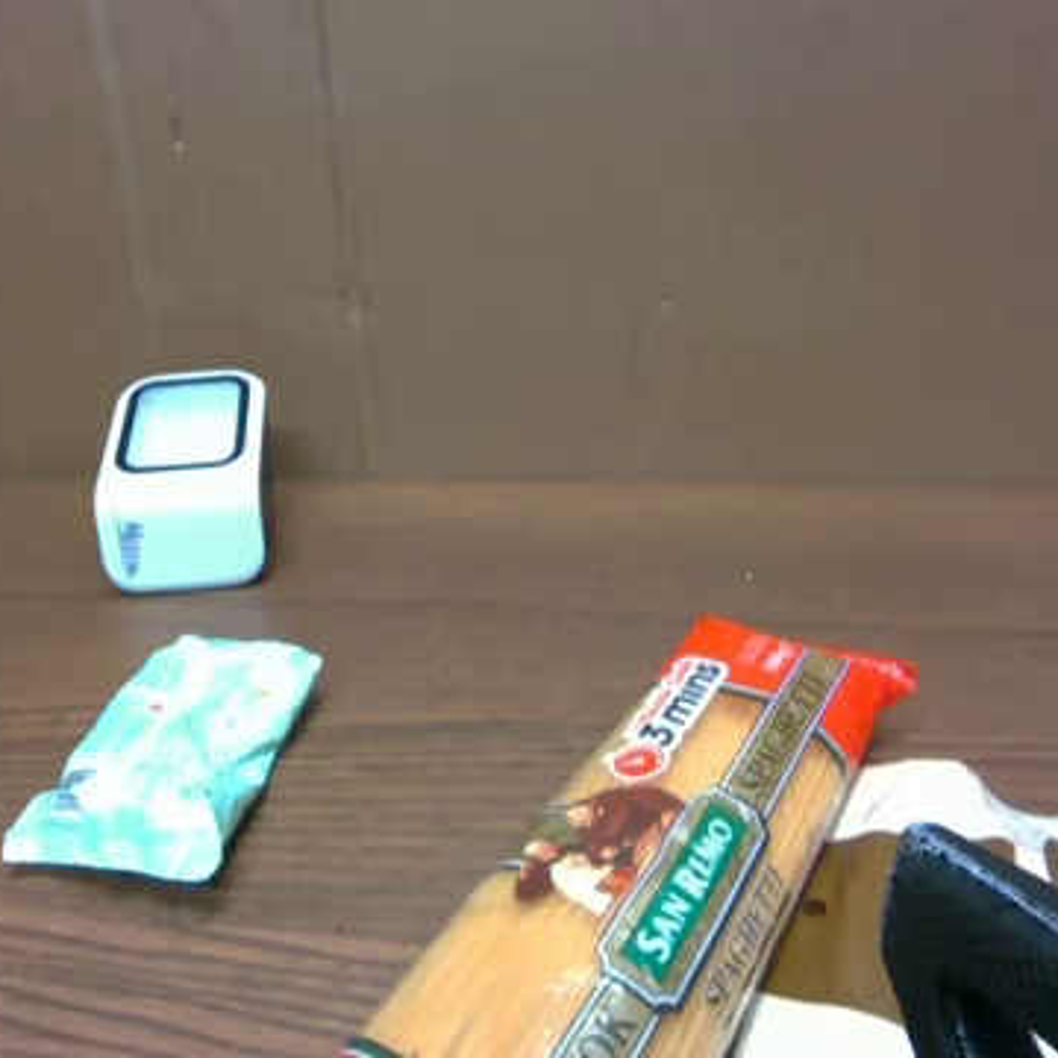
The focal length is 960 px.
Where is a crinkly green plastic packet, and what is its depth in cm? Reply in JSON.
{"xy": [174, 759], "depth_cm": 35.5}
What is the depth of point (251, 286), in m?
0.625
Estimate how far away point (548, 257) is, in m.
0.579
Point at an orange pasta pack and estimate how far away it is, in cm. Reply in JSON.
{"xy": [598, 953], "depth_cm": 26.0}
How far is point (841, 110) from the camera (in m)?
0.514
